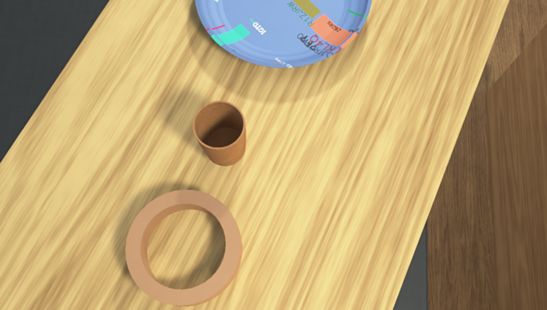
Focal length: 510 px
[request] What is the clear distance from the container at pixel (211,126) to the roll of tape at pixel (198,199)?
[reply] 3.3 cm
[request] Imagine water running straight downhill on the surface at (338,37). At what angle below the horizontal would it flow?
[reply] 28°
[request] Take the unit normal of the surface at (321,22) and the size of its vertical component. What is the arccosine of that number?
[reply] 0°
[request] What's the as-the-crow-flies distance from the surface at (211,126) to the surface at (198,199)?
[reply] 7.6 cm
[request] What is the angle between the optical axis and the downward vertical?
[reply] 19°
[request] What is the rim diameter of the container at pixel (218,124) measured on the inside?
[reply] 4.4 cm
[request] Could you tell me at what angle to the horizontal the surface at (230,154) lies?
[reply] 87°
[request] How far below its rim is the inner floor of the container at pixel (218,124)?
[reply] 5.3 cm
